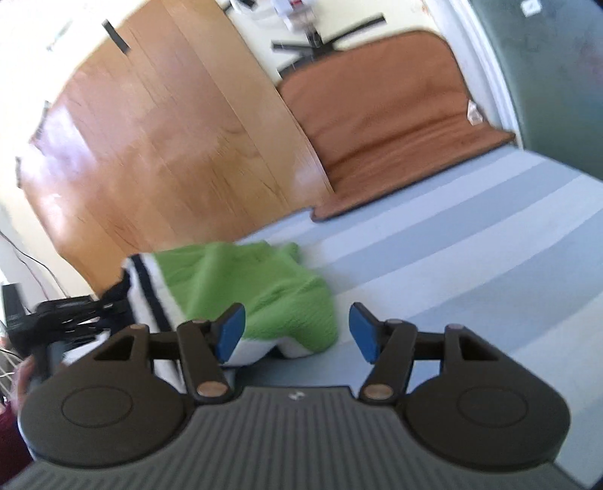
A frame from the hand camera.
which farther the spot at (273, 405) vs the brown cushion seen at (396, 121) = brown cushion seen at (396, 121)
